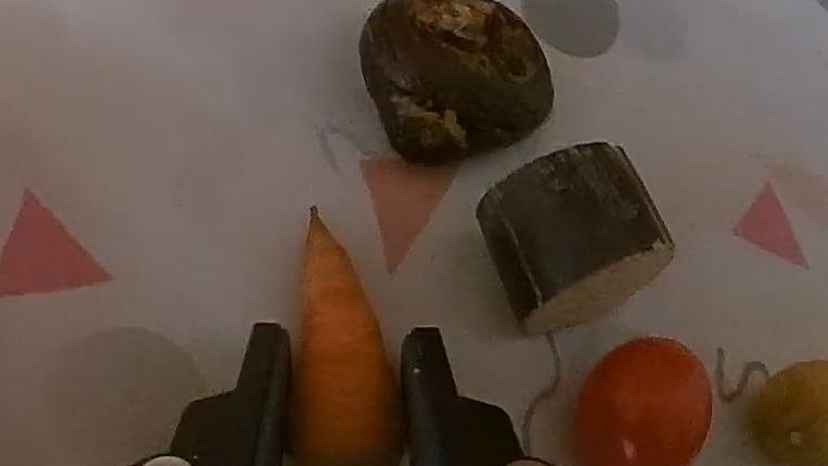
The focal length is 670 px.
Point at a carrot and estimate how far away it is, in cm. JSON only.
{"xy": [342, 370], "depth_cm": 10.8}
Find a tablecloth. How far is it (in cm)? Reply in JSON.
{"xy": [151, 107], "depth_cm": 15.0}
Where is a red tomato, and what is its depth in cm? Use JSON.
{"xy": [643, 430], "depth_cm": 10.4}
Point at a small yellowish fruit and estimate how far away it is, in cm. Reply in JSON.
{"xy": [804, 414], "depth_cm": 11.0}
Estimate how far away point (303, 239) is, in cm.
13.9
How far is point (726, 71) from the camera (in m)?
0.183
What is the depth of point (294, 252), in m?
0.137
